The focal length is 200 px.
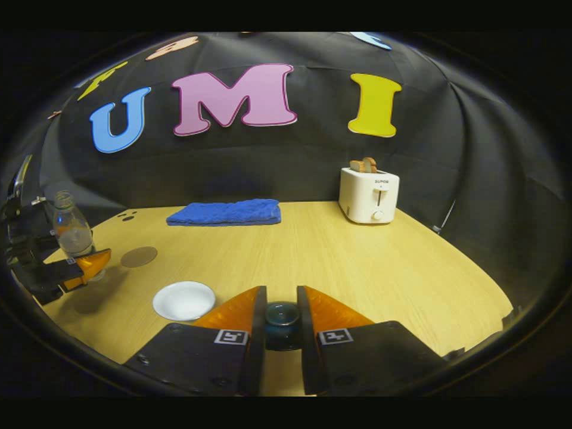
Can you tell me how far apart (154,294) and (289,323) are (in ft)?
0.94

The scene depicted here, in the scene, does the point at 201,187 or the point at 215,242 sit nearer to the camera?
the point at 215,242

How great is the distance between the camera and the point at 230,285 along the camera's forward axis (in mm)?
290

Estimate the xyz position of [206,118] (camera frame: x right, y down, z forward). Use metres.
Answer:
(-0.242, -0.338, 0.481)

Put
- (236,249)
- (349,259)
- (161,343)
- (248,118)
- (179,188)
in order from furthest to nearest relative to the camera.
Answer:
(179,188) > (248,118) > (236,249) > (349,259) > (161,343)

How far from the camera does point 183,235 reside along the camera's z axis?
47.7cm

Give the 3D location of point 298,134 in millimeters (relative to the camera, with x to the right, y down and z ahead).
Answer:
(41, -279, 540)

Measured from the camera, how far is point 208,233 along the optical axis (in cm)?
49.5

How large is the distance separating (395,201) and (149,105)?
0.84m

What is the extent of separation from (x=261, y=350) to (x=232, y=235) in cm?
44.1

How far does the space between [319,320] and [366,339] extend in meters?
0.03

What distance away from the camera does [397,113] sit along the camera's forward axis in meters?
0.47

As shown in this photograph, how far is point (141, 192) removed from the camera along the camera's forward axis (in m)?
0.63

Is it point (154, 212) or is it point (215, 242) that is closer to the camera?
point (215, 242)

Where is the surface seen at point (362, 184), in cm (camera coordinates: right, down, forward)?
(19.3, -8.7, 44.7)

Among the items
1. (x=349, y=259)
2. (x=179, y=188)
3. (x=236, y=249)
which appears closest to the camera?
(x=349, y=259)

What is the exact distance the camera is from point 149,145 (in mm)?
500

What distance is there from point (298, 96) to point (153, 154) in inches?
21.11

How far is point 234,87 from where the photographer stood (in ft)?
1.41

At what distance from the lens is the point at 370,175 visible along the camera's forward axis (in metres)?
0.44

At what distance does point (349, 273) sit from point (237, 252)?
239mm

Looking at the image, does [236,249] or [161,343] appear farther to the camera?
[236,249]

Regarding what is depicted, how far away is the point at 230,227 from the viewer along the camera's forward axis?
1.729 feet
